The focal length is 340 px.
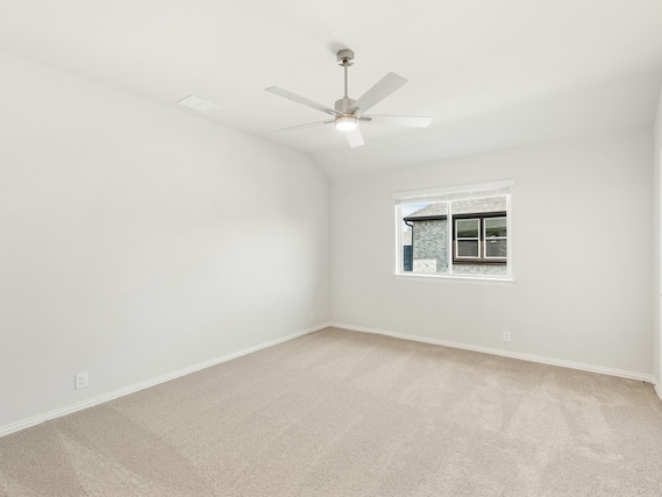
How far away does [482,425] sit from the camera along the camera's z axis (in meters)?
2.43

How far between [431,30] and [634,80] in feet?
6.45

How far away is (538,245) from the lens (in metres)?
3.72

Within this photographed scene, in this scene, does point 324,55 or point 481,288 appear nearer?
point 324,55

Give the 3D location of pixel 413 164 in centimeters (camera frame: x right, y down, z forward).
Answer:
(114, -115, 464)

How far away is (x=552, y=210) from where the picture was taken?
11.9ft

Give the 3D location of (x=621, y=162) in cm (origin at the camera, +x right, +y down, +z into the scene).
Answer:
(287, -85, 324)

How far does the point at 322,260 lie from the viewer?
5.38 m

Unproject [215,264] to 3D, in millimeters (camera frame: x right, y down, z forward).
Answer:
(-1284, 183, 3902)

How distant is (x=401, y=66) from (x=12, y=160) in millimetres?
2939

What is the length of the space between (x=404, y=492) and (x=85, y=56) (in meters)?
3.55

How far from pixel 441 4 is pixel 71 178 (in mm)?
2986

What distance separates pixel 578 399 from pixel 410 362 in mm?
1558

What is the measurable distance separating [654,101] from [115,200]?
483 centimetres

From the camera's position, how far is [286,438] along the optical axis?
235cm

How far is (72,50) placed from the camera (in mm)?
2514

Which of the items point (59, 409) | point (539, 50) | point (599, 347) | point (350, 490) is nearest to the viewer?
point (350, 490)

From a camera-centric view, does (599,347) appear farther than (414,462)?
Yes

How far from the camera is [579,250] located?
3.47 m

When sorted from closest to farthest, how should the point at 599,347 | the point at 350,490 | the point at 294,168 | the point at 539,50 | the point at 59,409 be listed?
the point at 350,490 → the point at 539,50 → the point at 59,409 → the point at 599,347 → the point at 294,168

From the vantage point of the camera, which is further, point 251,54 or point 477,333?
point 477,333

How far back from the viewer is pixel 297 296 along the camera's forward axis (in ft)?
16.2

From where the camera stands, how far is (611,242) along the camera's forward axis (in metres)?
3.30
